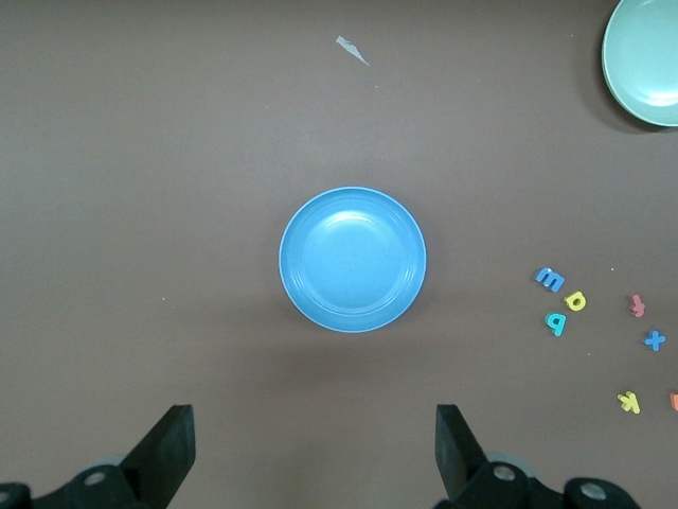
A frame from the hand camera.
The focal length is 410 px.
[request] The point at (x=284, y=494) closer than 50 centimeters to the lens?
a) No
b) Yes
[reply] a)
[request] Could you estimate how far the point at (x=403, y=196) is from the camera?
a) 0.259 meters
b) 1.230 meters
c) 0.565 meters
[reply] c)
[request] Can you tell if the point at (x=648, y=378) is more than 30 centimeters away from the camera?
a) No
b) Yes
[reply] b)
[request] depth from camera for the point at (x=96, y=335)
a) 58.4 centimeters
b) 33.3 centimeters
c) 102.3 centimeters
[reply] a)
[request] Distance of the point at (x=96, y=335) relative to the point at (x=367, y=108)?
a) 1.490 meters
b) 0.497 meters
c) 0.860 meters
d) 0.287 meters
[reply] b)
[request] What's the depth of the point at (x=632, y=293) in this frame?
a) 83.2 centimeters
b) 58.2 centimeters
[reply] b)
